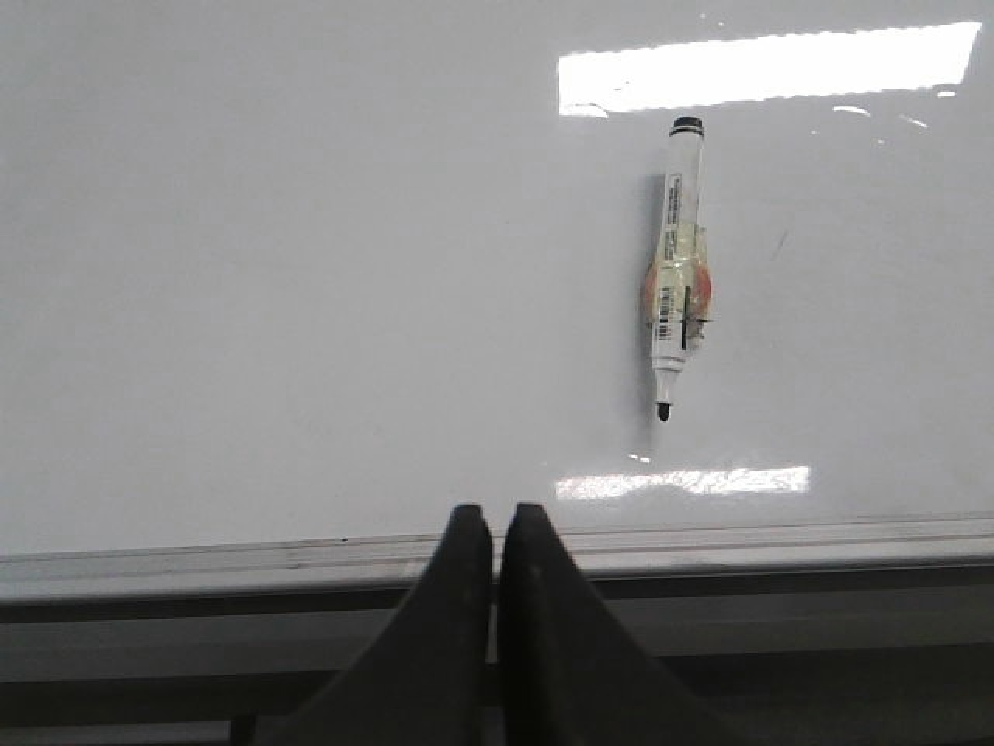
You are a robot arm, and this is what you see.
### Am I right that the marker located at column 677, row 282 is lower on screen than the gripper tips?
no

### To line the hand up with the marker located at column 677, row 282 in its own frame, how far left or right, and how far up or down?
right: 3.2 in, down: 0.8 in

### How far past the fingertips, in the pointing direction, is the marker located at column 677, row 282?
8.8 in

